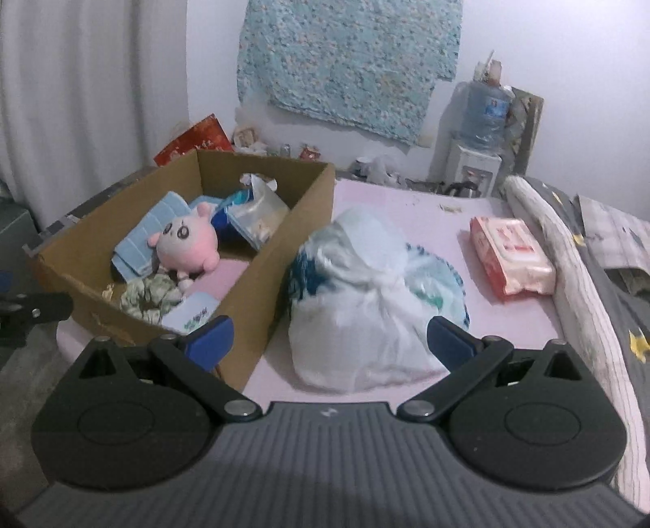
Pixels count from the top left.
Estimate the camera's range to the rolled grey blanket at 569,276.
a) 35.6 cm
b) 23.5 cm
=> a
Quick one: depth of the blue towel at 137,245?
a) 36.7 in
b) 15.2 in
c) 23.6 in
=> b
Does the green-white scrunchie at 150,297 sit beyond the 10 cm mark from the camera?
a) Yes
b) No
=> a
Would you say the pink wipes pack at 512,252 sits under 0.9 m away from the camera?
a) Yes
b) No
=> a
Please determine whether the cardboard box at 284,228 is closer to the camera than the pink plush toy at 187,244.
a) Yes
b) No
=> a
